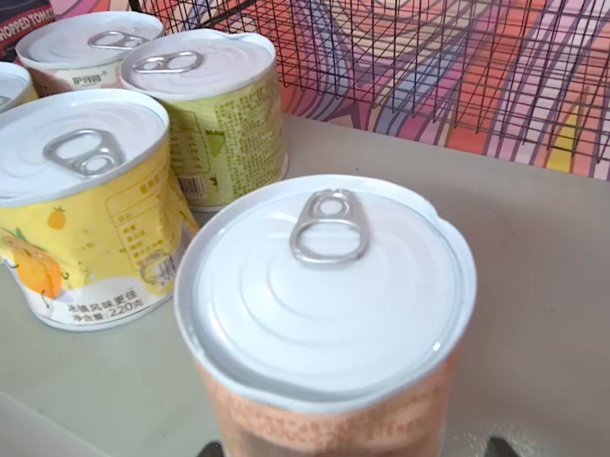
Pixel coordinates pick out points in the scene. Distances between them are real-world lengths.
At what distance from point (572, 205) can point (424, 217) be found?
13.8 cm

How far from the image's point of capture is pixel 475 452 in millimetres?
137

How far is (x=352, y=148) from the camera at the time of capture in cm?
26.7

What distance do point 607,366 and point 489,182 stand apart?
10.8 cm

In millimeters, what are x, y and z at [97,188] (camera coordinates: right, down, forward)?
(-68, -13, 154)

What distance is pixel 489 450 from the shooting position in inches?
3.49

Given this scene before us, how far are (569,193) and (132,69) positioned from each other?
0.230m

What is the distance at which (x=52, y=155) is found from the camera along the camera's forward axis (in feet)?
0.549

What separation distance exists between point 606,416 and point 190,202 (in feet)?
0.648

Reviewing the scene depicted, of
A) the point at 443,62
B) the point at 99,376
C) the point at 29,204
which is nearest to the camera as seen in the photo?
the point at 29,204

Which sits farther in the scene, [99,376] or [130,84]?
[130,84]

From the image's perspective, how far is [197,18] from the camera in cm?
55.0

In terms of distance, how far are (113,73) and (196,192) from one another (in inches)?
2.83

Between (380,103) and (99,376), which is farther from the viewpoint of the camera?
(380,103)

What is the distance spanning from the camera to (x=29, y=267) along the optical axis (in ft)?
0.588

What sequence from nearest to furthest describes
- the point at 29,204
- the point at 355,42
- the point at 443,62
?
the point at 29,204, the point at 443,62, the point at 355,42

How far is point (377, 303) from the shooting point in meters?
0.103

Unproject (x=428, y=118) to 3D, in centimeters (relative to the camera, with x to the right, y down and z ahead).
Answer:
(13.4, -11.2, 46.3)

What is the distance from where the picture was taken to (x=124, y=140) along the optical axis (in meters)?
0.174

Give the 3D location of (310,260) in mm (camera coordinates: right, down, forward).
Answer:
(2, 8, 116)

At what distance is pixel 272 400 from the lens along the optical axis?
8.9 cm

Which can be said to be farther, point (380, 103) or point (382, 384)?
point (380, 103)

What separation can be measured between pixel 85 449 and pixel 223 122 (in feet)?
0.423
